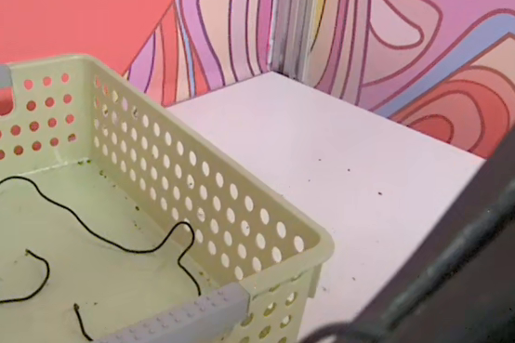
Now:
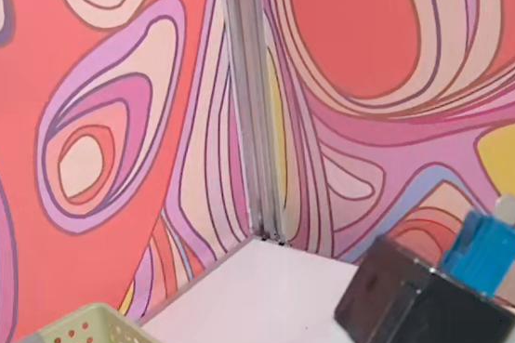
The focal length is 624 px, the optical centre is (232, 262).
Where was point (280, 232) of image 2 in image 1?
[300, 77]
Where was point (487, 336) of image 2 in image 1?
moved
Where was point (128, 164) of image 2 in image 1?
out of view
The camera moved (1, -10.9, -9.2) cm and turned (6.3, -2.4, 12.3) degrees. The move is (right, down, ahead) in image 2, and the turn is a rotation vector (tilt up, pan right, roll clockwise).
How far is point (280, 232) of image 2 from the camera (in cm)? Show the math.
Match in image 1: (300, 77)
Lens distortion: small, but non-square pixels can throw off triangulation
Depth by eye: about 90.1 cm
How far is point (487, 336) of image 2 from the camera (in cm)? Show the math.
Match in image 1: it moved, so can't triangulate
Depth by eye: about 14.1 cm
